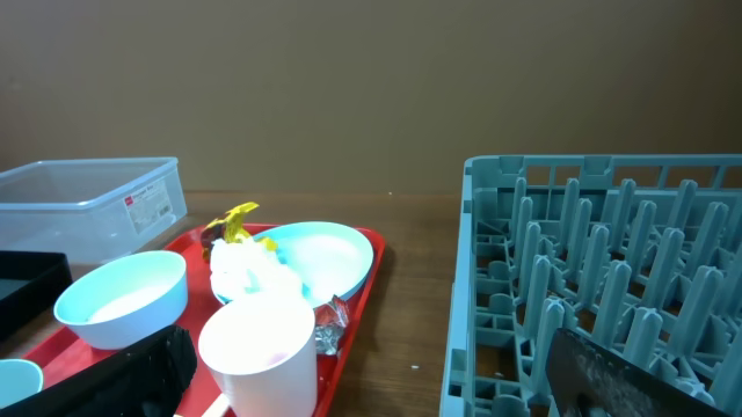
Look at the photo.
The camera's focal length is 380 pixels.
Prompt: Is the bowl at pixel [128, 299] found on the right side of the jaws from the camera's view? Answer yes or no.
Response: no

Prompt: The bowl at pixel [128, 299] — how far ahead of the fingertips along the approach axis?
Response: 26.2 centimeters

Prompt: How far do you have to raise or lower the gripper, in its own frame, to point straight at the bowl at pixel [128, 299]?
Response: 19.5 centimeters down

